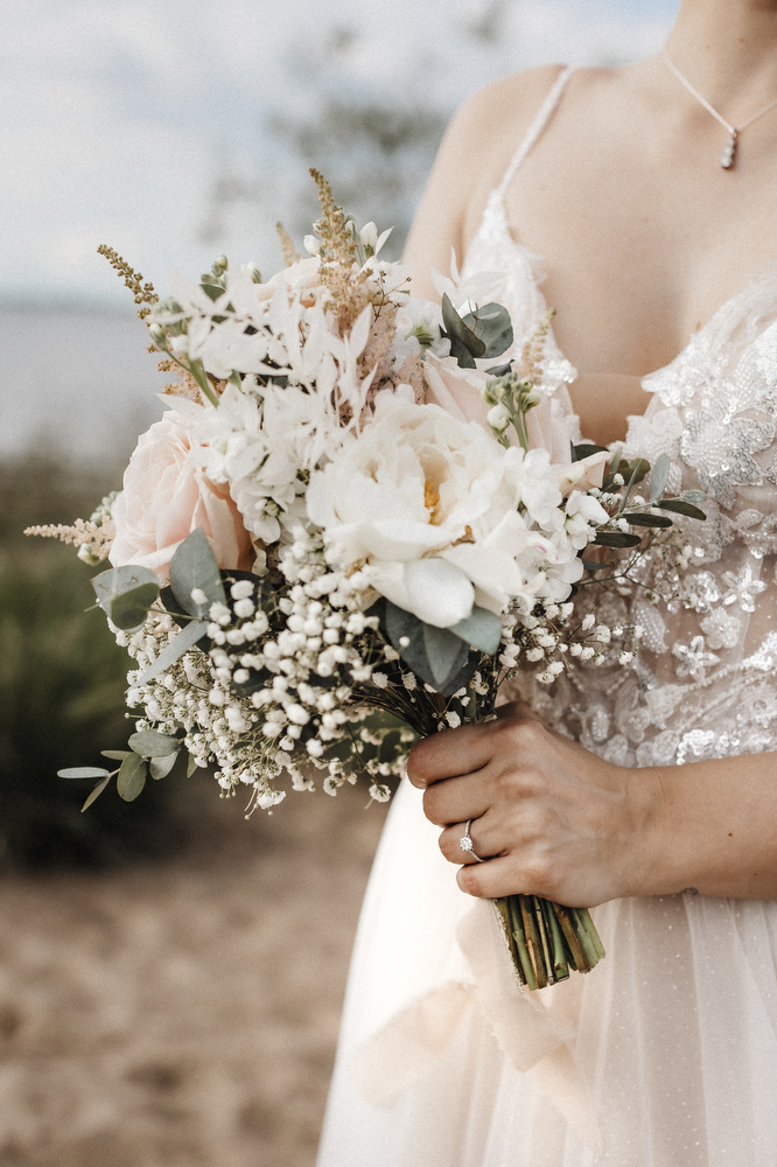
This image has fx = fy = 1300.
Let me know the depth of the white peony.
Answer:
about 20.3 in
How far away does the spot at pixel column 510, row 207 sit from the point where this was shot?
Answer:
about 31.8 in
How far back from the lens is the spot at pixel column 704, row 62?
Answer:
about 30.7 in
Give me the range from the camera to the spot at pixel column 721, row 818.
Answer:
about 24.4 in
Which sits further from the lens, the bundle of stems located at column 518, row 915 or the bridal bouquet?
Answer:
the bundle of stems
